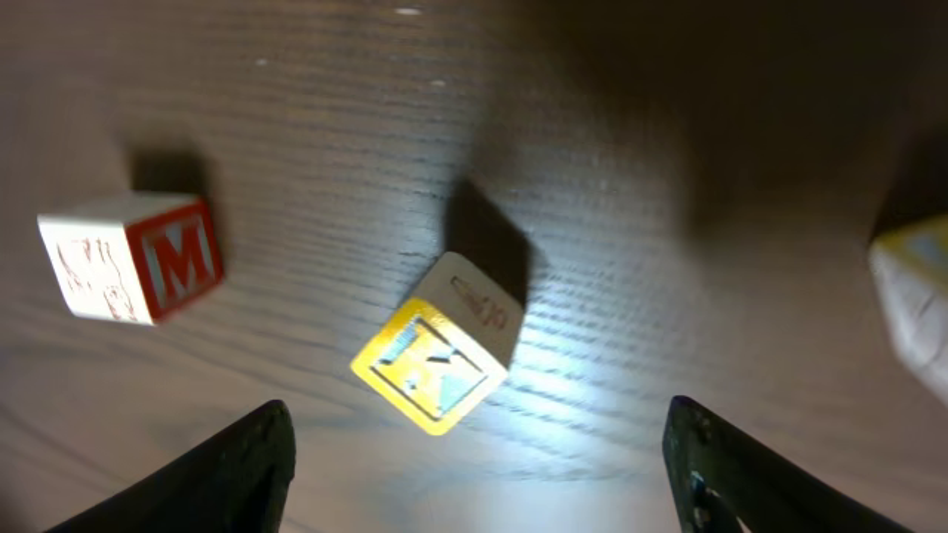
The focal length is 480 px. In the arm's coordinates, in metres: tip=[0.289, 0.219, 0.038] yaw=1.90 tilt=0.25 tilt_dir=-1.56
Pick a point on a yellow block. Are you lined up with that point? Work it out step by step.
Yellow block: at (437, 348)
Spot straight below the gripper: (488, 386)
Offset right in the picture ≈ -0.012 m
Offset up in the picture ≈ 0.008 m
Picture right, in the arm's axes = (cos(yaw), sin(yaw)) = (cos(1.90), sin(1.90)) = (-0.323, 0.946)
Picture up, in the arm's axes = (-sin(yaw), cos(yaw)) = (-0.946, -0.323)
Move = offset right · picture right + offset up · picture up = -0.012 · (-0.323, 0.946) + 0.008 · (-0.946, -0.323) = (-0.004, -0.014) m
Target = tip + move = (0.289, 0.219) + (-0.004, -0.014) = (0.285, 0.205) m
Distance to move = √((-0.004)² + (-0.014)²) = 0.015 m
Lined up (within 0.02 m)? 0.015 < 0.02, so yes
